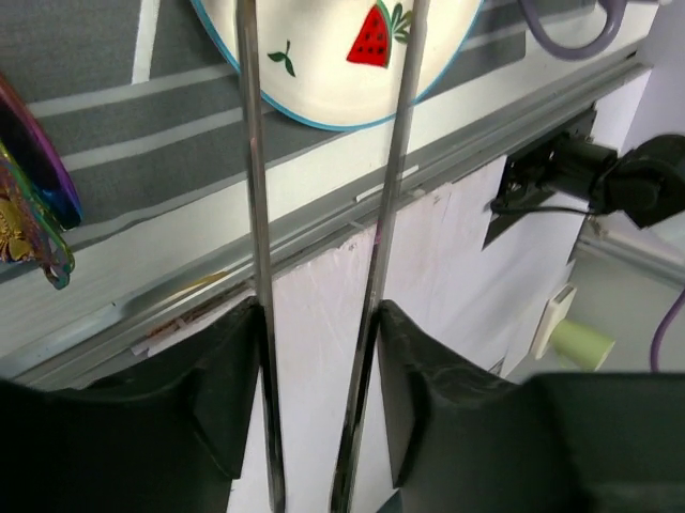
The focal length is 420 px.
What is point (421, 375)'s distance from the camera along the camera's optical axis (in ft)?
0.260

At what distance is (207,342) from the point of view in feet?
0.334

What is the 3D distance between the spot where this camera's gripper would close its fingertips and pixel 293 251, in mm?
139

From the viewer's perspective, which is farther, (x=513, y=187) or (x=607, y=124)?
(x=607, y=124)

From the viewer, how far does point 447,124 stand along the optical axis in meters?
0.329

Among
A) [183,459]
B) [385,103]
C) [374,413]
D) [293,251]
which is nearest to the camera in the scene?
[183,459]

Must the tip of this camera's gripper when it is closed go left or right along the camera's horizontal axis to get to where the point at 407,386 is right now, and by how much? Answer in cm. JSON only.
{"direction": "right", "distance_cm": 2.0}

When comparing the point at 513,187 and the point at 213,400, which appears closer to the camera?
the point at 213,400

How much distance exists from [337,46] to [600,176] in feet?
1.143

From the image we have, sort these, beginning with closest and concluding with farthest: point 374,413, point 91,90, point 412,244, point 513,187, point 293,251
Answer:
1. point 91,90
2. point 293,251
3. point 412,244
4. point 513,187
5. point 374,413

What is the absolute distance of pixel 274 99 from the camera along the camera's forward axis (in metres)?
0.193

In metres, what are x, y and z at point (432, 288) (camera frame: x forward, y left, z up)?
(0.449, -0.105, -0.029)

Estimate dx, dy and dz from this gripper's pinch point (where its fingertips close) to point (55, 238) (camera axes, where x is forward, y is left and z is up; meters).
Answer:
(0.002, 0.096, 0.025)

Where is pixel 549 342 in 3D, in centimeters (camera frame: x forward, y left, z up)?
(91.9, -47.4, -18.1)

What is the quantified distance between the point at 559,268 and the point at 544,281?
0.060 metres

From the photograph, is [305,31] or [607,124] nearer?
[305,31]

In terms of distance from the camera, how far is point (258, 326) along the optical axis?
14.4 cm

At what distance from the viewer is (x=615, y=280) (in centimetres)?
79.2

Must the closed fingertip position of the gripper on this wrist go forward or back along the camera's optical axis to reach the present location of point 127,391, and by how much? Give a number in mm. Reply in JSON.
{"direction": "back", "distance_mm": 81}

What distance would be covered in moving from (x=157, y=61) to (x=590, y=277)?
0.884 m

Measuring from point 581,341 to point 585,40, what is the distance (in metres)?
0.649

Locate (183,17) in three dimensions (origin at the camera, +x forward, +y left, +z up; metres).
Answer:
(0.164, 0.060, 0.096)

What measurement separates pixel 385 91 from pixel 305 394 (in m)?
0.259

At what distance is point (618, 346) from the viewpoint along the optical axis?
2.833ft

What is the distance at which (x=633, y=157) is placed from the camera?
1.331 ft

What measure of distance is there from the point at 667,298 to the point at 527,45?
2.100 feet

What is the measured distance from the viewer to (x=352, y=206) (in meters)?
0.304
